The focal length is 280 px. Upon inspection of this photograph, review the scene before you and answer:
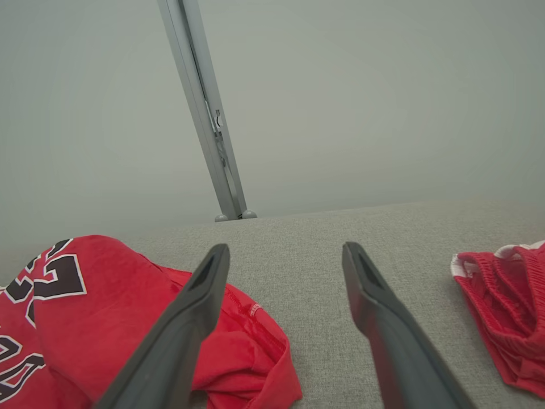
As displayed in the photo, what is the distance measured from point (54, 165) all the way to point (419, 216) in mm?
889

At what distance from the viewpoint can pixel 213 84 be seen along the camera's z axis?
2.102ft

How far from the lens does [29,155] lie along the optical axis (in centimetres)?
76.5

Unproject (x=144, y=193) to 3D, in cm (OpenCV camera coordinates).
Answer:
(-34.8, -2.9, 77.6)

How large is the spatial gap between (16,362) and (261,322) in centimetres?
19.4

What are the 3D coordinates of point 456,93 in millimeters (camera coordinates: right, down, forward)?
(376, -228, 573)

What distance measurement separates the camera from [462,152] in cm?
62.2

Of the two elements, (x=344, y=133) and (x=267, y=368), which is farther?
(x=344, y=133)

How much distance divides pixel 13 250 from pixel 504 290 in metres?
0.734

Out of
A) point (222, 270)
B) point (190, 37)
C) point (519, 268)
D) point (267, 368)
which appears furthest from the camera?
point (190, 37)

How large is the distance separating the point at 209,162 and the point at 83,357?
573 mm

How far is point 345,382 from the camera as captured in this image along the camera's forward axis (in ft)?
0.611

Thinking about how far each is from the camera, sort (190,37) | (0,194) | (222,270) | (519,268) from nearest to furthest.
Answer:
(222,270) < (519,268) < (190,37) < (0,194)

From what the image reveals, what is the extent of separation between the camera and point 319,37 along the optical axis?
0.570 meters

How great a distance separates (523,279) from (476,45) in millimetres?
529

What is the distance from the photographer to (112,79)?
65.0 cm

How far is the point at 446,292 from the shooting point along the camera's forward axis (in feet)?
0.800

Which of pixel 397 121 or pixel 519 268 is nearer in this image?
pixel 519 268

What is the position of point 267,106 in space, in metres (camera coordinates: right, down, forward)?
(-0.011, -0.216, 0.644)

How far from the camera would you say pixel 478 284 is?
0.227m

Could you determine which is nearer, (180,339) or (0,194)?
(180,339)

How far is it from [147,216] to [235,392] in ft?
2.377

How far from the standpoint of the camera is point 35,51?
64.1cm
